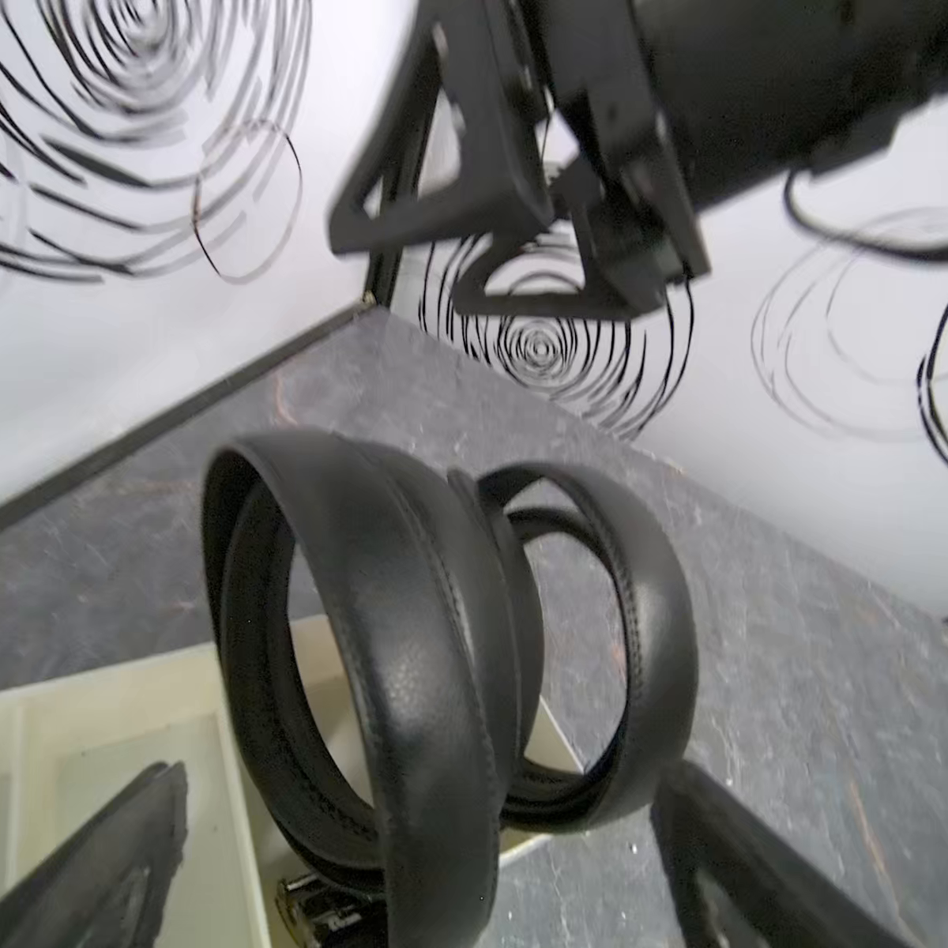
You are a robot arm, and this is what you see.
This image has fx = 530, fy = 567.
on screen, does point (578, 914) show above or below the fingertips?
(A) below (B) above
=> A
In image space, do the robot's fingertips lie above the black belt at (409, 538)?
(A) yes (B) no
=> B
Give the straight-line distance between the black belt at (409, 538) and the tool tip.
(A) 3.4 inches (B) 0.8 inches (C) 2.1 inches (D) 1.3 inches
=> C
